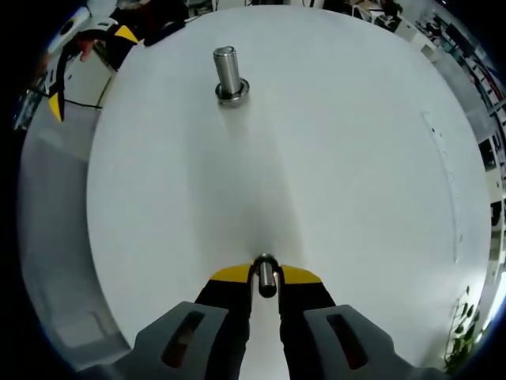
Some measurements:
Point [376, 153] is zero centimetres above the table.
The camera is fourteen centimetres above the table.
